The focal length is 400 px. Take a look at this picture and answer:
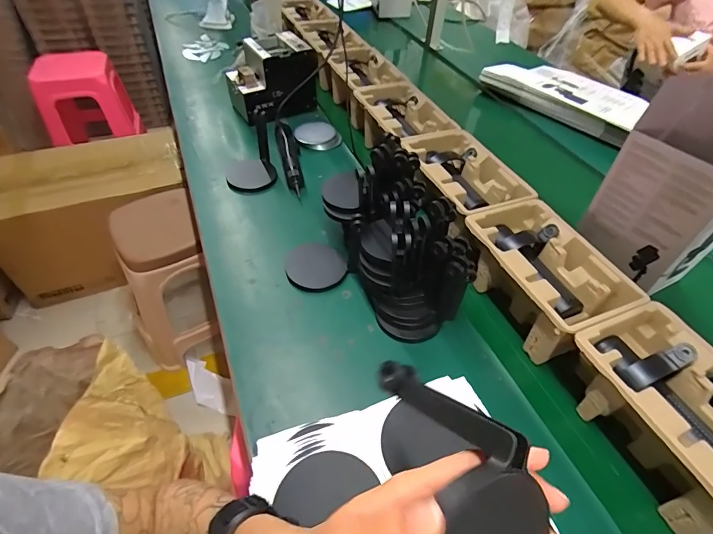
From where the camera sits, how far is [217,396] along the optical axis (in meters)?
1.232

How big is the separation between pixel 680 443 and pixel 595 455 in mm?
128

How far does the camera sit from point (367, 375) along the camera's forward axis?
1.795ft

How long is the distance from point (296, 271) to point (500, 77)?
851 millimetres

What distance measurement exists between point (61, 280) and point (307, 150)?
3.521 ft

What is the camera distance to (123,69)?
2.181 meters

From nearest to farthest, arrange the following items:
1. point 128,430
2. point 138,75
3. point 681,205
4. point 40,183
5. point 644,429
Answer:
point 644,429, point 681,205, point 128,430, point 40,183, point 138,75

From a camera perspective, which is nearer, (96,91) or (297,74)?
(297,74)

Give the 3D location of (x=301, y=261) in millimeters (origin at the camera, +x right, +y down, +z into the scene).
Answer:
(-91, -9, 669)

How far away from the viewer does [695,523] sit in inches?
16.07

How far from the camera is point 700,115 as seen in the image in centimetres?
57.3

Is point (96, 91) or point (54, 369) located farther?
point (96, 91)

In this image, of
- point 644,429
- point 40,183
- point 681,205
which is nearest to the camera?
point 644,429

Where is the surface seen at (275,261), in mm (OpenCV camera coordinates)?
(-135, -10, 664)

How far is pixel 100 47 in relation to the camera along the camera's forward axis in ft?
6.959

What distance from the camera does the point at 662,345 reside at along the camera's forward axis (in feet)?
1.618

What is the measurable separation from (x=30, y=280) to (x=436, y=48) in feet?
5.117

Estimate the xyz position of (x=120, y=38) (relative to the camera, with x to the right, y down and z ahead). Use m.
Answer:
(-1.213, -1.176, 2.059)

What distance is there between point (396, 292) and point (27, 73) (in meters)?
2.041

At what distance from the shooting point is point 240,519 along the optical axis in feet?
0.908

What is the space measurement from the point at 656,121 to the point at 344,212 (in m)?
0.468

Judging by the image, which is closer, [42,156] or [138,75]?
[42,156]

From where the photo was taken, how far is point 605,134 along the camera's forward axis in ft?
3.194
